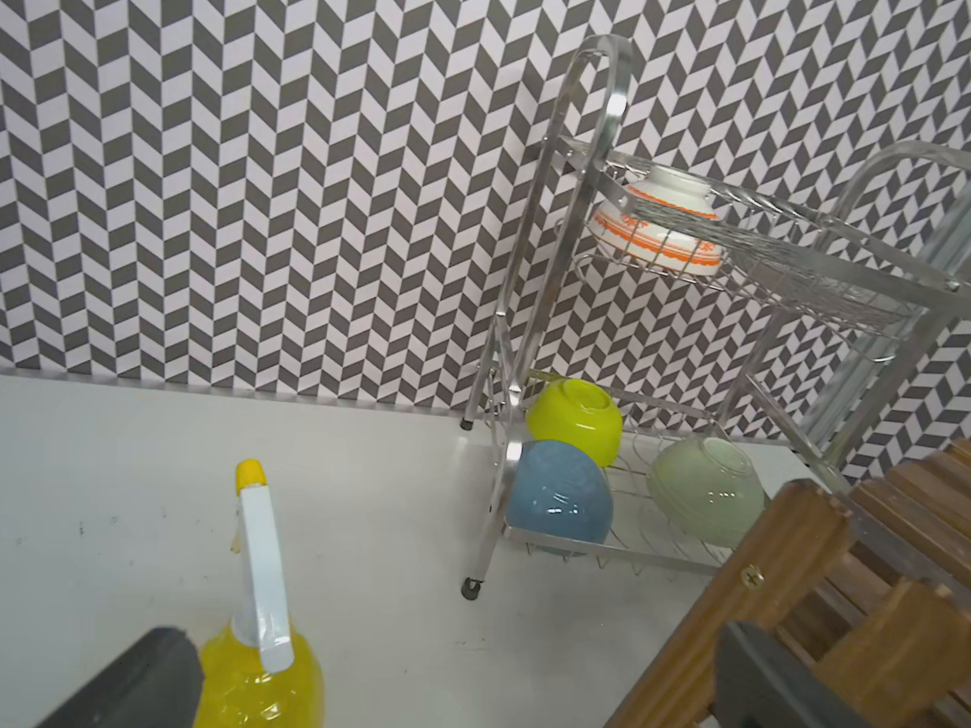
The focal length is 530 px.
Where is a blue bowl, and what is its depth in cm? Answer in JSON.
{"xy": [558, 500], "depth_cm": 46.2}
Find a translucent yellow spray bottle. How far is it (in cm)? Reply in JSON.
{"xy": [258, 721], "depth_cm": 27.9}
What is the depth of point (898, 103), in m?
0.586
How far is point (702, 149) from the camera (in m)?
0.580
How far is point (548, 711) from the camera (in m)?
0.405
